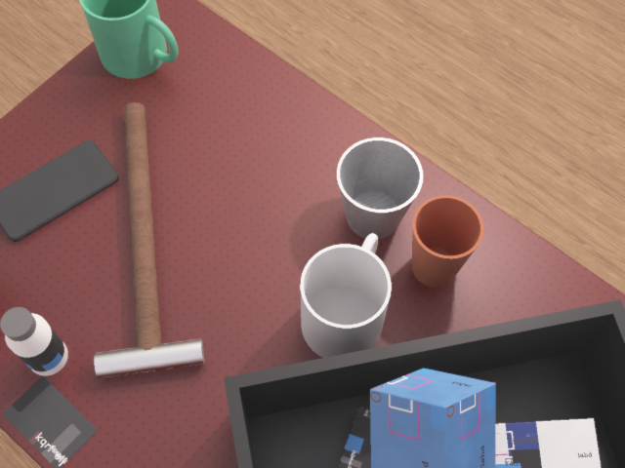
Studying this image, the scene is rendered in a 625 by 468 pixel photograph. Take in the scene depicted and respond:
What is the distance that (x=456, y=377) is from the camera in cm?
66.8

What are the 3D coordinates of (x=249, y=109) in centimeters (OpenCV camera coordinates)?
(-7.7, -15.3, 102.7)

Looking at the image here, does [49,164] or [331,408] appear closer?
[331,408]

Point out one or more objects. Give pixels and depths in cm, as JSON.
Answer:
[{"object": "mug", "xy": [344, 298], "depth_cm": 91.5}, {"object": "card", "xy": [50, 422], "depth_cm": 85.7}]

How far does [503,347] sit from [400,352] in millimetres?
115

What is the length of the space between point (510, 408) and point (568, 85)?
1.330 meters

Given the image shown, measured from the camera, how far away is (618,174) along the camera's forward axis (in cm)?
190.3

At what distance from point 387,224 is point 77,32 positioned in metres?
1.426

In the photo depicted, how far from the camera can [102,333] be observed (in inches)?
35.43

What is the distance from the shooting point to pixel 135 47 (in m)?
0.996

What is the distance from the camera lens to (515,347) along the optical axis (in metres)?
0.824

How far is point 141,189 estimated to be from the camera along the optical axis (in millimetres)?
949

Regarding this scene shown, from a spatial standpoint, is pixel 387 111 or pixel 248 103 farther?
pixel 387 111

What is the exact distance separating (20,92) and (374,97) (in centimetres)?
84.1

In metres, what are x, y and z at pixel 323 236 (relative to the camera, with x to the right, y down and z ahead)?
(0.013, 0.003, 0.952)

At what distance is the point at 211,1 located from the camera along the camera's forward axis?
2.115 metres

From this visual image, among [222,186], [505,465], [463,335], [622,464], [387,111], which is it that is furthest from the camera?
[387,111]

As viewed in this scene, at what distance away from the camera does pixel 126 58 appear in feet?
3.312
